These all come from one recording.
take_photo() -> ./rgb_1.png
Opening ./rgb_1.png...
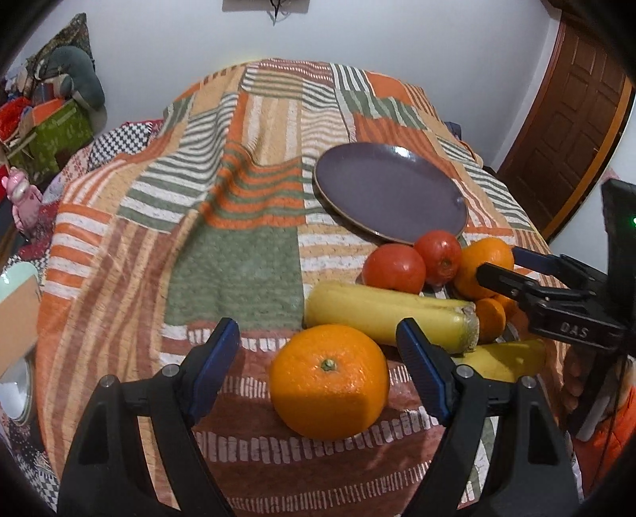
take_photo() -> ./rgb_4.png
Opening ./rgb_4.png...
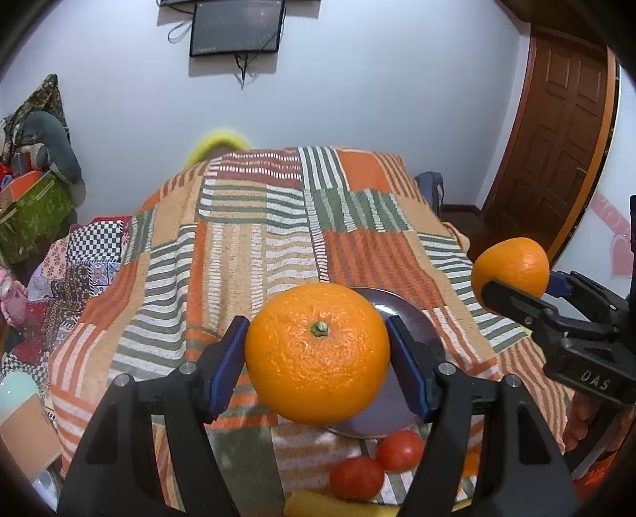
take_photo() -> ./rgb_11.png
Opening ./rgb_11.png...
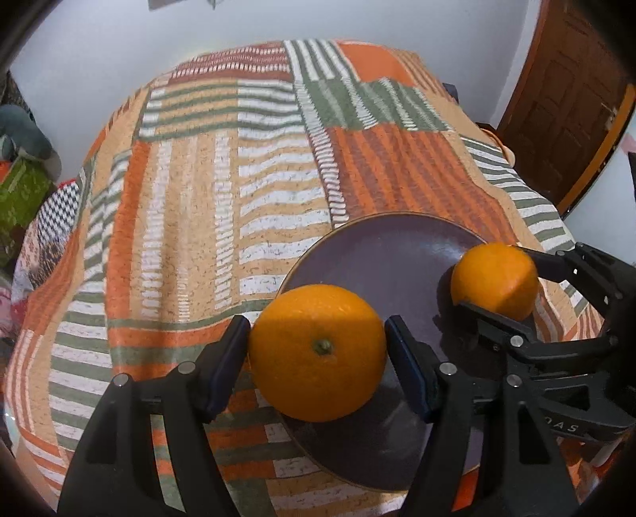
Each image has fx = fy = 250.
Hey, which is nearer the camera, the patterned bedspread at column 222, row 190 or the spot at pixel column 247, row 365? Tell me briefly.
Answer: The spot at pixel column 247, row 365, it seems.
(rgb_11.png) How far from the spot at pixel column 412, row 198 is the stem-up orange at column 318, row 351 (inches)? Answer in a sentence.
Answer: I get 6.8 inches.
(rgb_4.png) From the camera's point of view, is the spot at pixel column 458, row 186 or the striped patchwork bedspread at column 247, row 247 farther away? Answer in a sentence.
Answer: The spot at pixel column 458, row 186 lies farther out.
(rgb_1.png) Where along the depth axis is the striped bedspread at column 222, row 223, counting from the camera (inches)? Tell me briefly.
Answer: Somewhere near 8.6 inches.
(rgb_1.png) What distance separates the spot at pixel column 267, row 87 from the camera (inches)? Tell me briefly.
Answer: Maybe 14.8 inches.
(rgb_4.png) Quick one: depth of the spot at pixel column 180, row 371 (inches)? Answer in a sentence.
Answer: I'd say 2.6 inches.
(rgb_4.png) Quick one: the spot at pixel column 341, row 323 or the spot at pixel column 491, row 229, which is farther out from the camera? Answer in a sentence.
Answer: The spot at pixel column 491, row 229 is the farther one.
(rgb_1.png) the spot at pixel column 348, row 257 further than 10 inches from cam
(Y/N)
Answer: N
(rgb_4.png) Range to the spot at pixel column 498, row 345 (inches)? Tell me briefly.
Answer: Somewhere near 10.6 inches.
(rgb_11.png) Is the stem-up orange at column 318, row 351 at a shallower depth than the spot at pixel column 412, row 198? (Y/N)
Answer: Y
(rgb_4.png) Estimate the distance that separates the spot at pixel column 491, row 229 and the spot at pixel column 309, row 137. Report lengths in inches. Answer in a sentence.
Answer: I get 67.8 inches.
